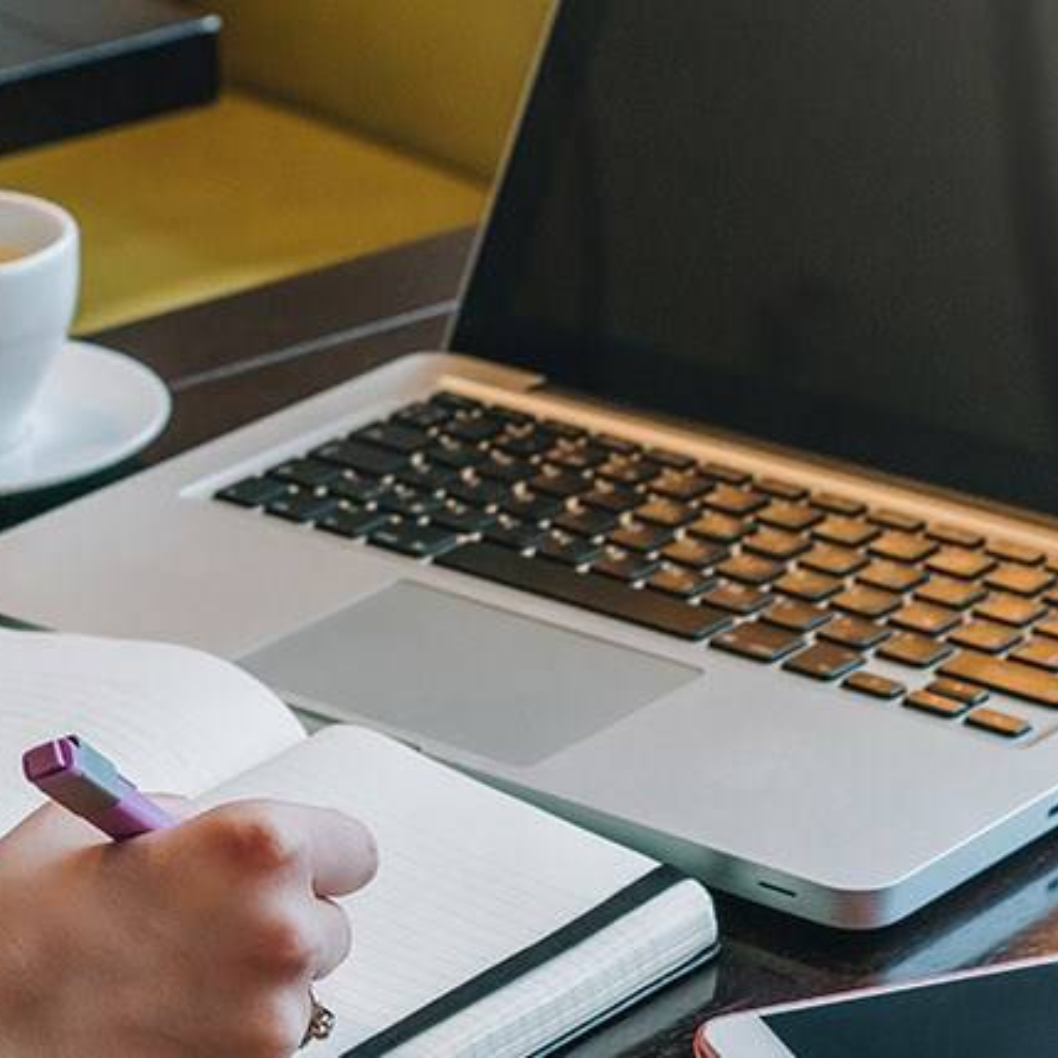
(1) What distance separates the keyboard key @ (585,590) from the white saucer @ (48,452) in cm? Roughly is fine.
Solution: 20
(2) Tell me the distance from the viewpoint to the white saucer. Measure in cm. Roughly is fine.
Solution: 149
